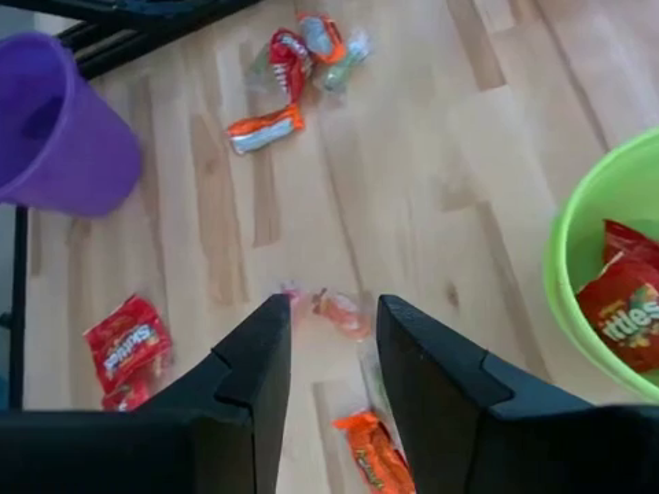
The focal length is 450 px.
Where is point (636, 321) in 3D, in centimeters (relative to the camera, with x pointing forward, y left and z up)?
(26.8, -17.7, -4.3)

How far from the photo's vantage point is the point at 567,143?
14.17 inches

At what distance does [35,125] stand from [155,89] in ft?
0.445

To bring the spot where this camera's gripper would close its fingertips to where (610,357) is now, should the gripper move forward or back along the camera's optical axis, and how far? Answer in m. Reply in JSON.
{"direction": "forward", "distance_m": 0.106}

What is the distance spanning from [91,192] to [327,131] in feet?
0.780

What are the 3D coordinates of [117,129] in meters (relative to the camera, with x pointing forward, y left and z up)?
(0.435, 0.214, 0.118)

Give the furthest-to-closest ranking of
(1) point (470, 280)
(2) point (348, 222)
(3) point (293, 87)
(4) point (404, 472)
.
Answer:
(3) point (293, 87) → (2) point (348, 222) → (1) point (470, 280) → (4) point (404, 472)

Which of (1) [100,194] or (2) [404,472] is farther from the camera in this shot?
(1) [100,194]

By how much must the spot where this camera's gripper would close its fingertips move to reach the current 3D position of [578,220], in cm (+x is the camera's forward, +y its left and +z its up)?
(16.7, -14.6, 3.4)

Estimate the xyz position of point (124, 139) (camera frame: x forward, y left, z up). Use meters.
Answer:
(0.445, 0.211, 0.111)

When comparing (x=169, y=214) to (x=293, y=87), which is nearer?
(x=293, y=87)

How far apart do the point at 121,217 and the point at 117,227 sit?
11mm

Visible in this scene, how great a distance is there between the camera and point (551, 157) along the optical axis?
1.183 ft

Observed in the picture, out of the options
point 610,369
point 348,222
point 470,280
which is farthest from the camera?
point 348,222

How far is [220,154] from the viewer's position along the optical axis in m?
0.453

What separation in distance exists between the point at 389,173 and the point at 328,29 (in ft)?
0.497

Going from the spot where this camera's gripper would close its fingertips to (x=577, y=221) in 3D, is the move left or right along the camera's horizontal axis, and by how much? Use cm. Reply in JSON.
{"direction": "right", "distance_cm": 14.4}

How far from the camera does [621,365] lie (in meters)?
0.214

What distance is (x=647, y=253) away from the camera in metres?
0.296

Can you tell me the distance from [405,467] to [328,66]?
346 mm

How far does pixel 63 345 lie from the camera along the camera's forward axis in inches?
17.72

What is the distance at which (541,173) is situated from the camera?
0.360 metres

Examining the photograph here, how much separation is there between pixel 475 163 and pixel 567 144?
69 millimetres

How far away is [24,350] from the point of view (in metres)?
0.463

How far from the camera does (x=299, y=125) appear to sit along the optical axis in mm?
429

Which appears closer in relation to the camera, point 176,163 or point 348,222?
point 348,222

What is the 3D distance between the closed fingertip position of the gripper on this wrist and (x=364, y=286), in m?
0.269
